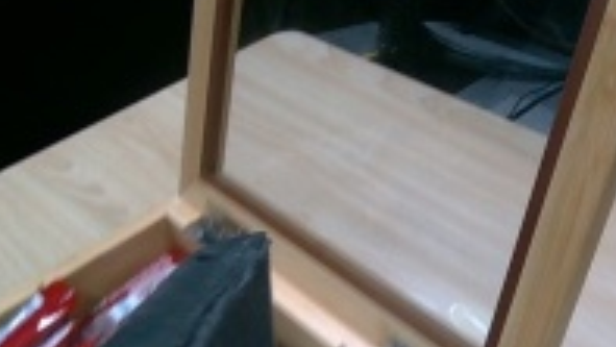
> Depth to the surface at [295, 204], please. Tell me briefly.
33.0 cm from the camera.
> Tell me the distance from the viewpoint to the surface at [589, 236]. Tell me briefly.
Close to 20.1 cm.
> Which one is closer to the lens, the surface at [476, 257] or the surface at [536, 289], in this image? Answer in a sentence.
The nearer one is the surface at [536, 289].
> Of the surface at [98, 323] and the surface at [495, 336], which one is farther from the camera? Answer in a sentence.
That would be the surface at [98, 323].
